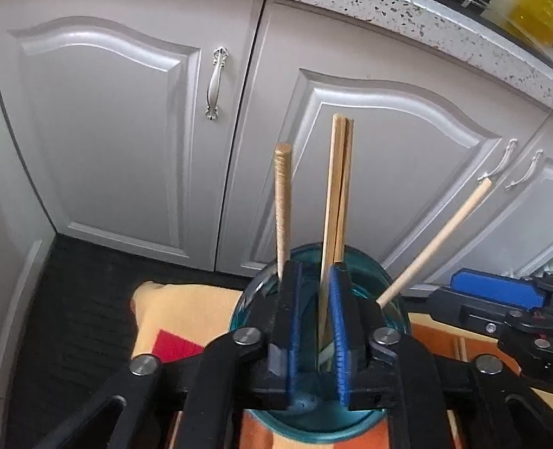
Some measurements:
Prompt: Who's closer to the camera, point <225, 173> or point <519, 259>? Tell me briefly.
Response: Point <225, 173>, it seems.

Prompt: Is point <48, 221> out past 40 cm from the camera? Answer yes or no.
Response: Yes.

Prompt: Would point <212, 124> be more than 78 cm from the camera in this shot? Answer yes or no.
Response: No.

